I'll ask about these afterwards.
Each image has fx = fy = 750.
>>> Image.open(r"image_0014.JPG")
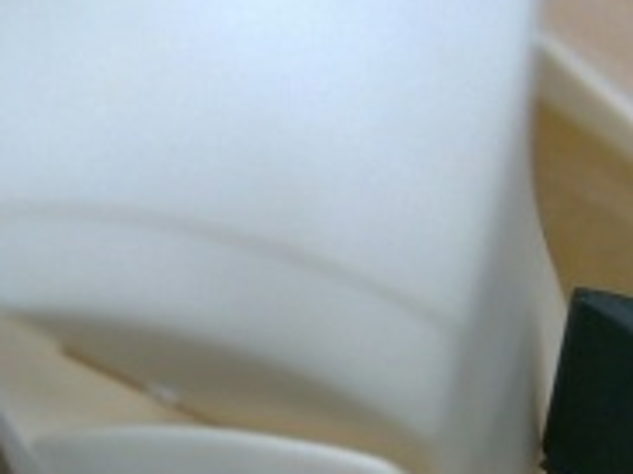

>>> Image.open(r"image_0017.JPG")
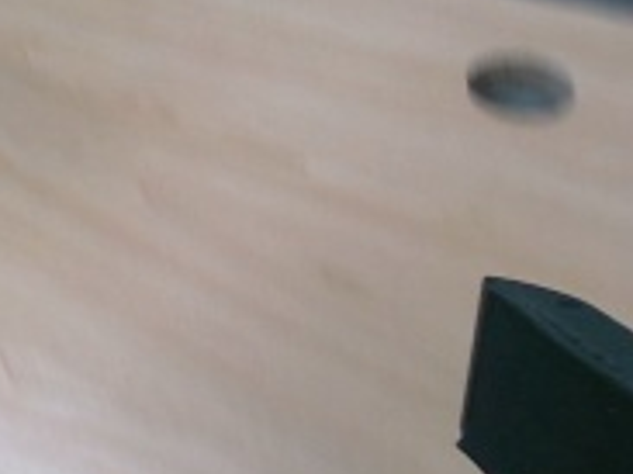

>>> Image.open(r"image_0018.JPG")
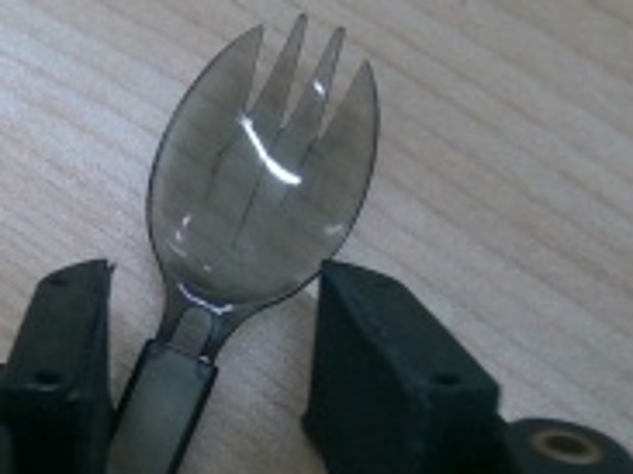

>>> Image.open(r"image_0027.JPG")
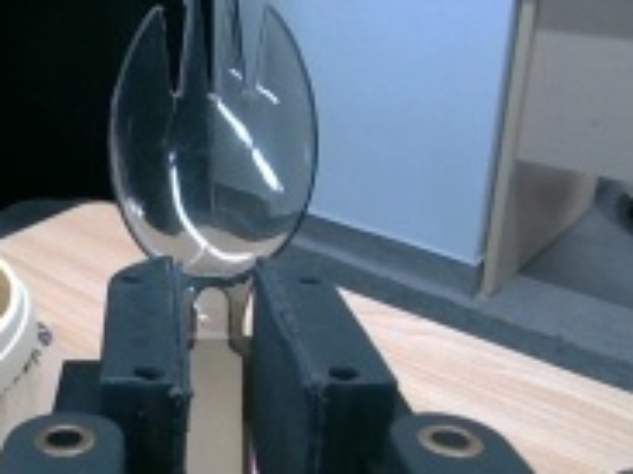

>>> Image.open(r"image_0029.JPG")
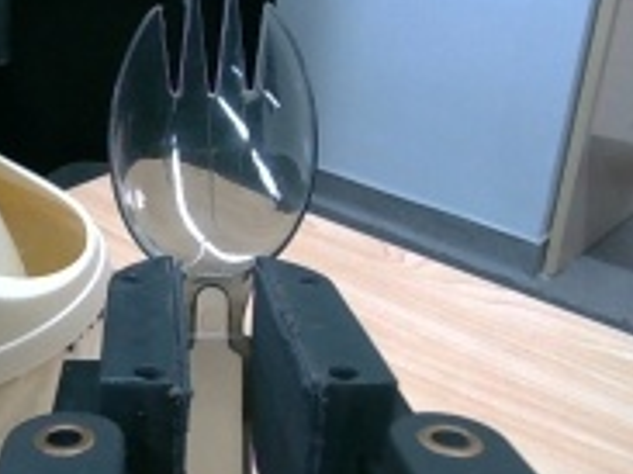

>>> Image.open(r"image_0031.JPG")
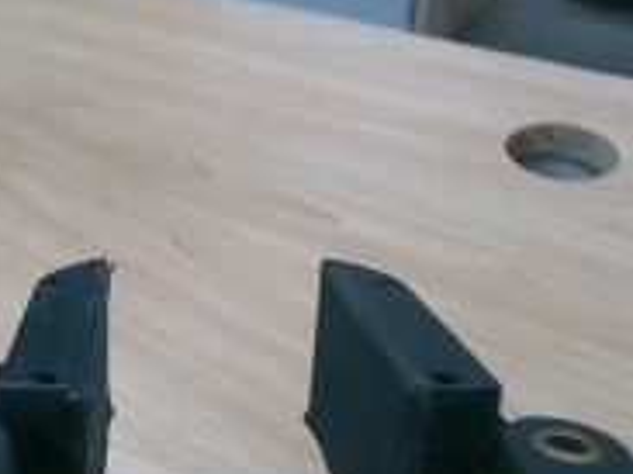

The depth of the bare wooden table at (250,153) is 39.0 centimetres.
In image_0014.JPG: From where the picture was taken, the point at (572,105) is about 14.7 centimetres away.
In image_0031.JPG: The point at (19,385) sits 6.9 centimetres from the camera.
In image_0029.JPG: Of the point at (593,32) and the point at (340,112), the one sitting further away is the point at (340,112).
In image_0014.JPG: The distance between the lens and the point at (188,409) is 7.5 centimetres.
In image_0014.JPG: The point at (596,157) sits 14.7 centimetres from the camera.
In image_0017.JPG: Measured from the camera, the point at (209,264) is 30.8 centimetres away.
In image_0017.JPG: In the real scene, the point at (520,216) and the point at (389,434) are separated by 12.1 centimetres, point to point.
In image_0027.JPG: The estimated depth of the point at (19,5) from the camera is 156.0 centimetres.
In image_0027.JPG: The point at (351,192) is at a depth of 188.0 centimetres.
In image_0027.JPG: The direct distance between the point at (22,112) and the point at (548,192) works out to 121.7 centimetres.
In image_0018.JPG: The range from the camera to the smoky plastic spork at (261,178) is 9.6 centimetres.
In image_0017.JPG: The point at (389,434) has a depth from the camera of 26.3 centimetres.
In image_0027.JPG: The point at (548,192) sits 186.1 centimetres from the camera.
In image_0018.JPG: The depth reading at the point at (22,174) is 11.5 centimetres.
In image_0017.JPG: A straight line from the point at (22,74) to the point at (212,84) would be 10.6 centimetres long.
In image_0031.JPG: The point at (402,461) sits 7.8 centimetres from the camera.
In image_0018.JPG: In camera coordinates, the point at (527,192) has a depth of 12.7 centimetres.
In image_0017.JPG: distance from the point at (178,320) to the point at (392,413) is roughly 8.6 centimetres
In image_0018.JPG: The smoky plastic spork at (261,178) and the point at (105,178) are 3.4 centimetres apart.
